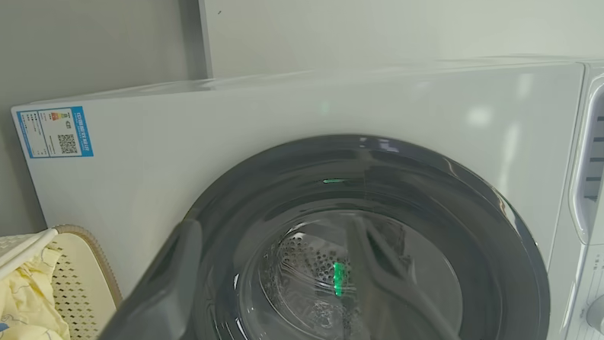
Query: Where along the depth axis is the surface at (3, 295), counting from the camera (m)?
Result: 0.327
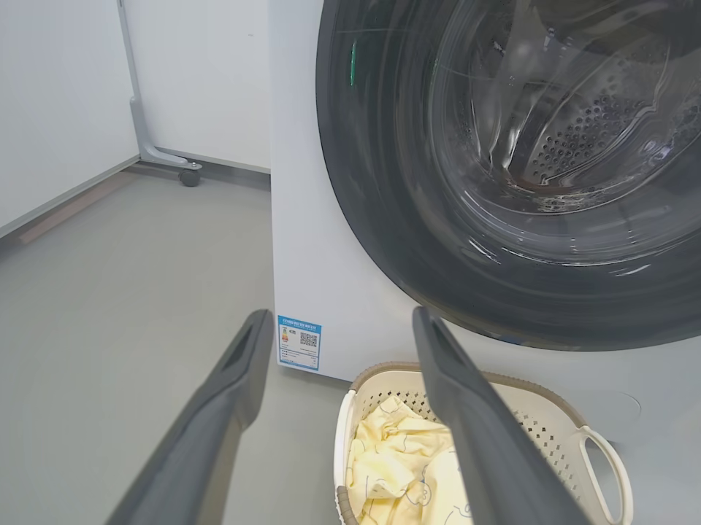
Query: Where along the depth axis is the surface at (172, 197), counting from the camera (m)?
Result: 0.937
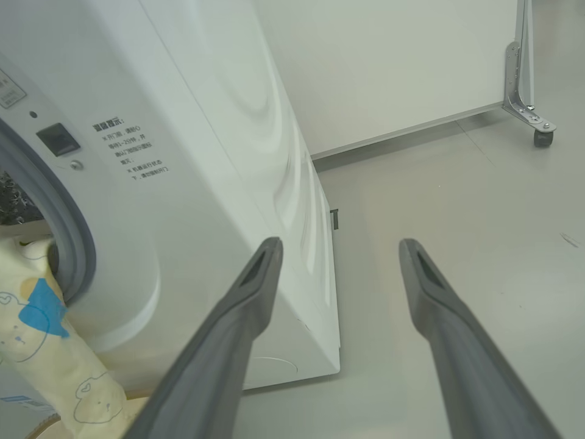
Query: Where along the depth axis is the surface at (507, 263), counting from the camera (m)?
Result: 0.485
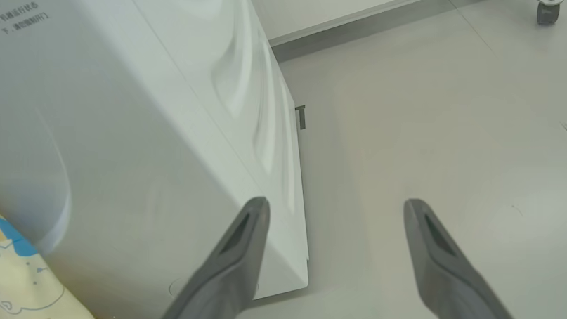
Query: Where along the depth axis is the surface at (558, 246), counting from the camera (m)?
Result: 0.379
